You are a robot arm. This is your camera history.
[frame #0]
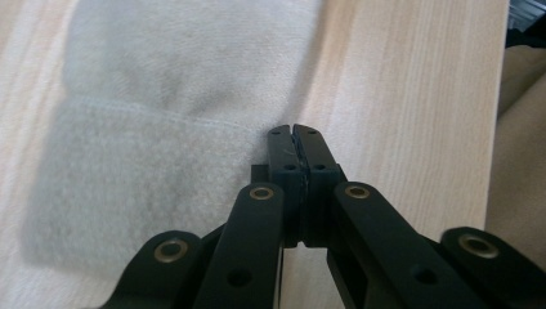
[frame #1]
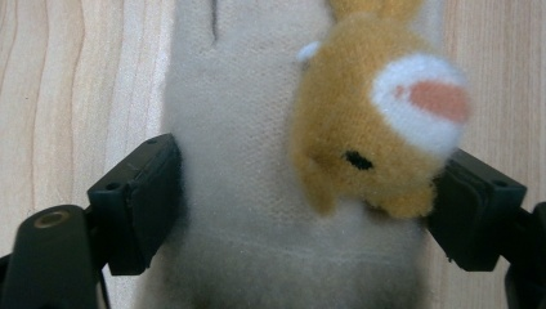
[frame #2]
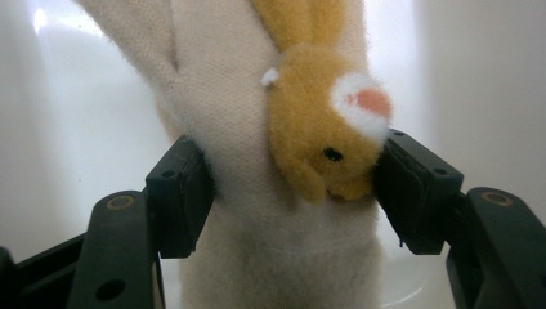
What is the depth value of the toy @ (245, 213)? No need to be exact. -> approximately 3 in
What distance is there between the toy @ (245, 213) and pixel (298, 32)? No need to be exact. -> approximately 2 in
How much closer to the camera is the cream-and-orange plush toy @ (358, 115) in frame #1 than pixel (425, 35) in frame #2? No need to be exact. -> 4 in
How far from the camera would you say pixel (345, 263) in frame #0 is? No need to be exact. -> approximately 3 in
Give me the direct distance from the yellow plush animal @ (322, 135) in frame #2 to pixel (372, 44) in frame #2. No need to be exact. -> approximately 4 in
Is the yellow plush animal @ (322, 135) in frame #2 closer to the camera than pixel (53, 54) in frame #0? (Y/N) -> Y
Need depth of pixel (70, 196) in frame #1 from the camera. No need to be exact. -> approximately 4 in
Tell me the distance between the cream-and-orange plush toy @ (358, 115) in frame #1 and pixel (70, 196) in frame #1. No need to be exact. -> approximately 4 in
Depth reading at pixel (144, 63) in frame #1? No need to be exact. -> approximately 4 in
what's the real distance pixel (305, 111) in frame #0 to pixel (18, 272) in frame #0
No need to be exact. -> approximately 5 in
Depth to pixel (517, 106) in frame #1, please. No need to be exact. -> approximately 4 in
